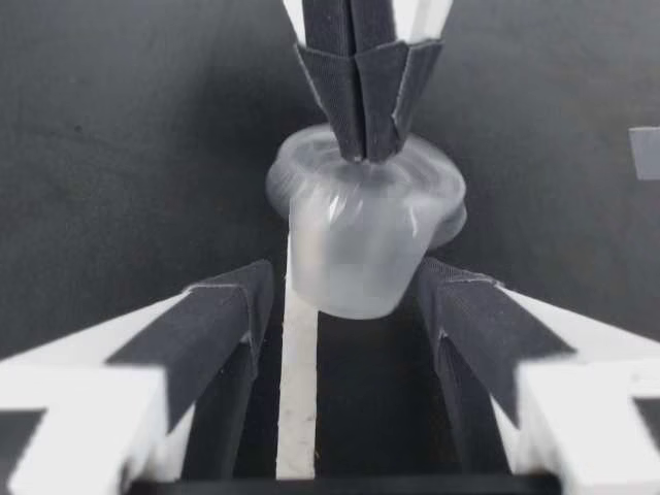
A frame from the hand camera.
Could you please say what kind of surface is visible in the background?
It is a flat, dark grey or black surface.
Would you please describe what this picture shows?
A gripper with dark, ribbed fingertips and white parts is around a translucent, whitish, cup-like object, with a narrow white strip on the dark surface below.
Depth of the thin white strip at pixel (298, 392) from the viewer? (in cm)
16.5 centimetres.
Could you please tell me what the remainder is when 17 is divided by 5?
The remainder is 2.
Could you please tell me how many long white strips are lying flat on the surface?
There is one long white strip lying on the surface.
